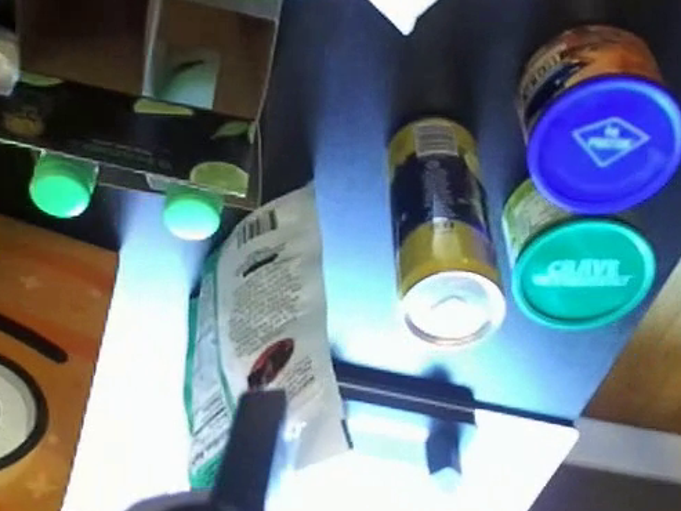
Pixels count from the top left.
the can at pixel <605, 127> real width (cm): 7.9
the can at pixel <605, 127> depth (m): 0.553
